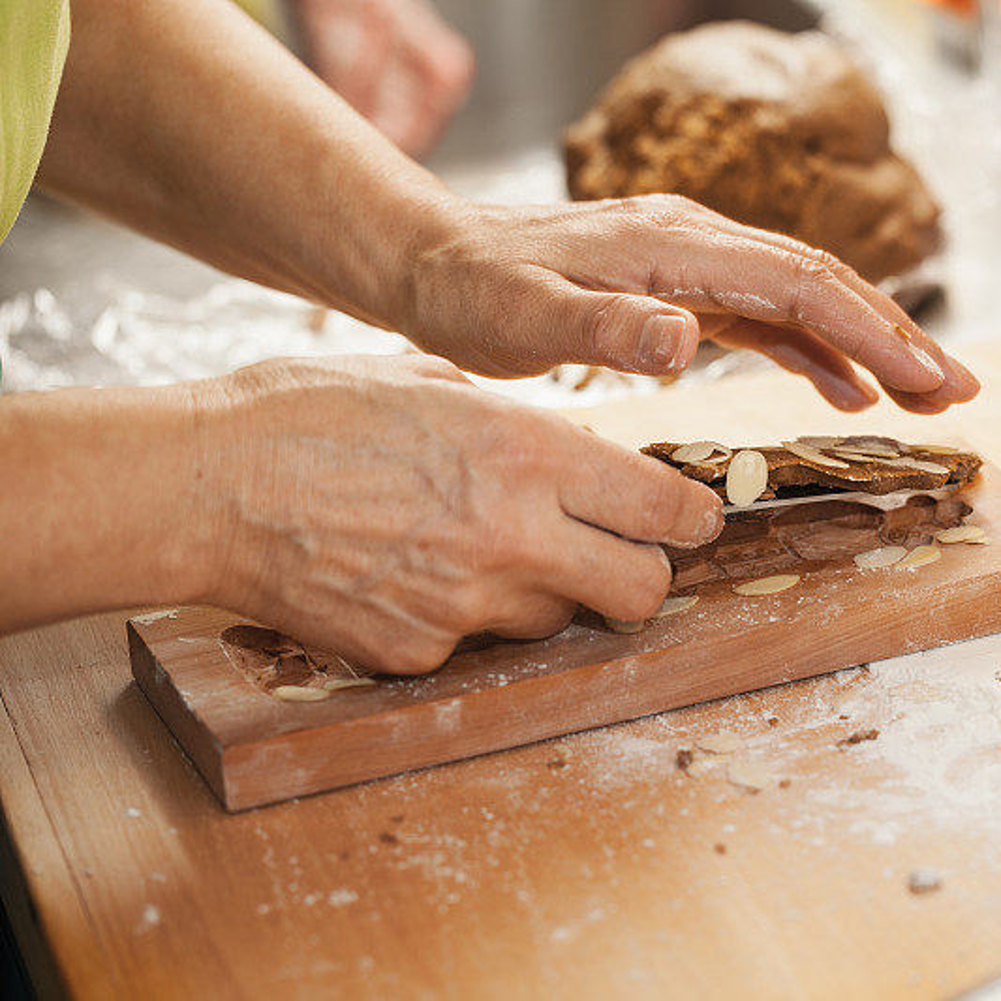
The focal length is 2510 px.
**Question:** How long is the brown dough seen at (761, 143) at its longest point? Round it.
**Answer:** I'd say 17 centimetres.

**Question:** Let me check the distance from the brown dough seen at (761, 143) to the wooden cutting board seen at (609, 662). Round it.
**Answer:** approx 43 centimetres

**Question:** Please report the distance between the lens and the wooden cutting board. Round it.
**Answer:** About 83 centimetres from the camera.

